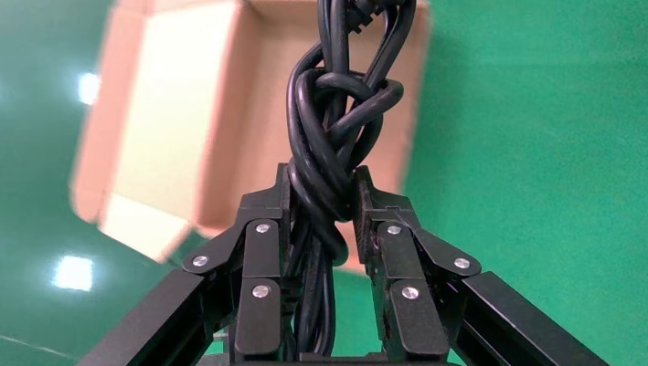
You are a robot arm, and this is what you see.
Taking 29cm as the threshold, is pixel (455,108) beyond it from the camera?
Yep
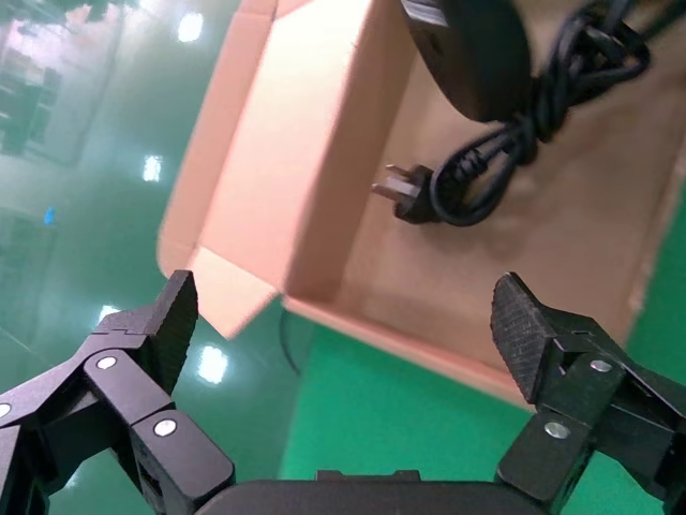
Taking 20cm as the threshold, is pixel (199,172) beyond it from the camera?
Yep
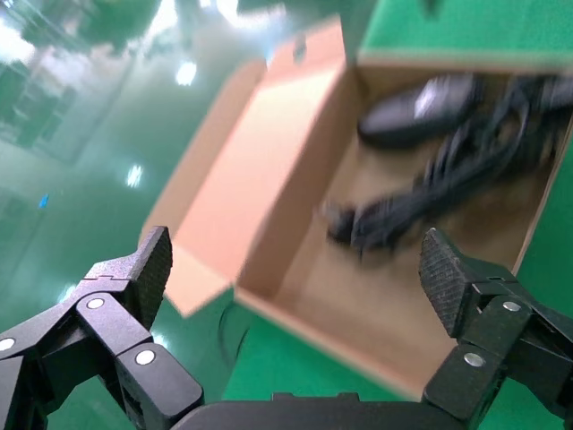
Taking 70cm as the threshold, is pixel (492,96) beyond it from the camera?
Nope
